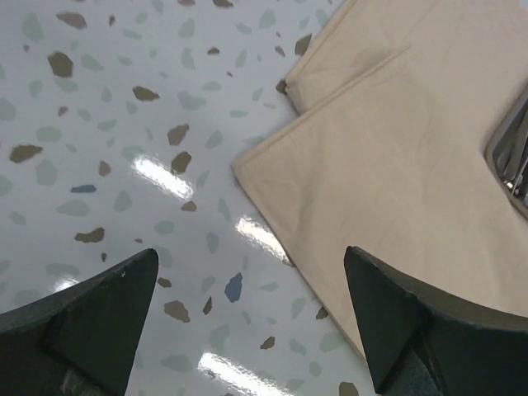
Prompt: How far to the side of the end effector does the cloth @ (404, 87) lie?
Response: Right: 128 millimeters

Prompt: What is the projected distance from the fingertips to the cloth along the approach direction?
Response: About 178 millimeters

